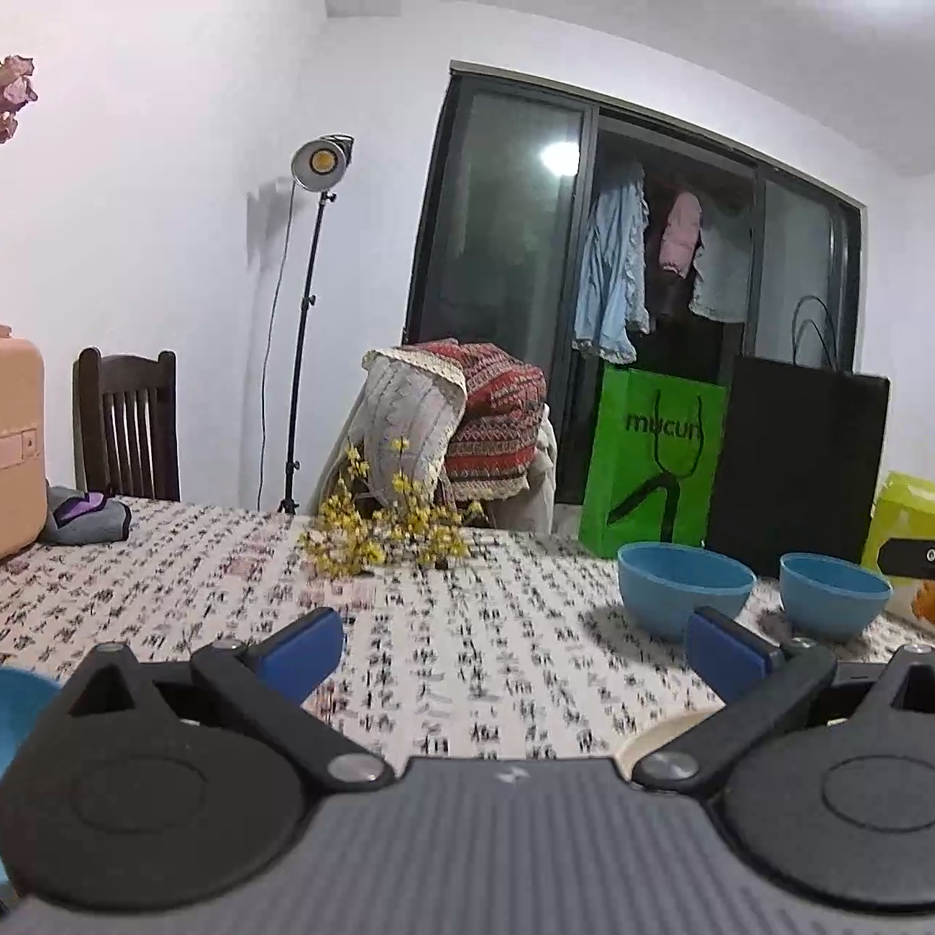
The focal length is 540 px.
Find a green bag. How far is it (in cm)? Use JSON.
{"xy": [657, 426], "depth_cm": 76.3}
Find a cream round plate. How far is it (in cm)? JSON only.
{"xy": [646, 738], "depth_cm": 27.7}
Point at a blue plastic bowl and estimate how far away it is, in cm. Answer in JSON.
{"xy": [662, 608], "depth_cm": 49.7}
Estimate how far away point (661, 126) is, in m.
2.21
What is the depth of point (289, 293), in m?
1.75
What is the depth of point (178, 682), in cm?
7.9
